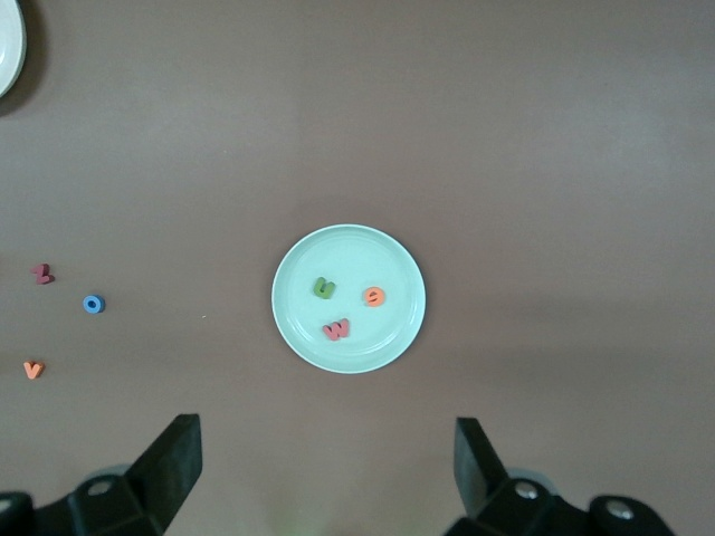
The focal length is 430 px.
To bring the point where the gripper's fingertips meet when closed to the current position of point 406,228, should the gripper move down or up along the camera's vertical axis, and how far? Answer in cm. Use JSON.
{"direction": "up", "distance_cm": 11.3}

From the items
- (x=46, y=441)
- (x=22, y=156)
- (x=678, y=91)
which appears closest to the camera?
(x=678, y=91)

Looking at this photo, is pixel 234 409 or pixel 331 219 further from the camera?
pixel 234 409

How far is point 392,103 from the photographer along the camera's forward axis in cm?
53.4

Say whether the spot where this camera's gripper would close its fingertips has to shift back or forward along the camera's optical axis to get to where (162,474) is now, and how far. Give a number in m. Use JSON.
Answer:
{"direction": "back", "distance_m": 0.044}

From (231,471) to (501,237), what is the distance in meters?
0.51

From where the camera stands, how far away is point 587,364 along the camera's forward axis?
0.58 metres

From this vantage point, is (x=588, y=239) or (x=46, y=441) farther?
(x=46, y=441)

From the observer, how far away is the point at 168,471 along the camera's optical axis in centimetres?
12.3

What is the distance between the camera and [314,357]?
0.58 m

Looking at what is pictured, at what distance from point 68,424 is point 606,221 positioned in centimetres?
80.5

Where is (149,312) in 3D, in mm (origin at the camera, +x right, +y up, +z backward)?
(-292, -59, -596)

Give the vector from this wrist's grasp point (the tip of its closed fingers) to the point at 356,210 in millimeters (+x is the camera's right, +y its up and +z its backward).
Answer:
(7, 136, -395)

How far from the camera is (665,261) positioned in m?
0.56

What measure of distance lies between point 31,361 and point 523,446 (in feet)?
2.34

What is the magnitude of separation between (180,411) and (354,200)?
39.3cm

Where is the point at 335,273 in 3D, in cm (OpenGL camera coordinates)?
(-3.2, -0.4, -57.0)

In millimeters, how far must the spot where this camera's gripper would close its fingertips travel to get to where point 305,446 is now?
503

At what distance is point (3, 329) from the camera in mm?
610

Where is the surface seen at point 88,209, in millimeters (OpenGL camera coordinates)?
(-363, 81, -573)

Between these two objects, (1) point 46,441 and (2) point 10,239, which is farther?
(1) point 46,441

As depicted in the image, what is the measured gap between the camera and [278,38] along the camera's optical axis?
526 mm

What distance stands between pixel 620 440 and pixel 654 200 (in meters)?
0.33

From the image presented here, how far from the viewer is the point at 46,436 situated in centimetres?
63.8

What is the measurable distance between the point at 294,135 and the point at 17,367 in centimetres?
52.3

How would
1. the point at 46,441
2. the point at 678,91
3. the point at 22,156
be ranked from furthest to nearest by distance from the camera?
1. the point at 46,441
2. the point at 22,156
3. the point at 678,91

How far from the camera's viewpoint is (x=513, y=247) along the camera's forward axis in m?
0.56
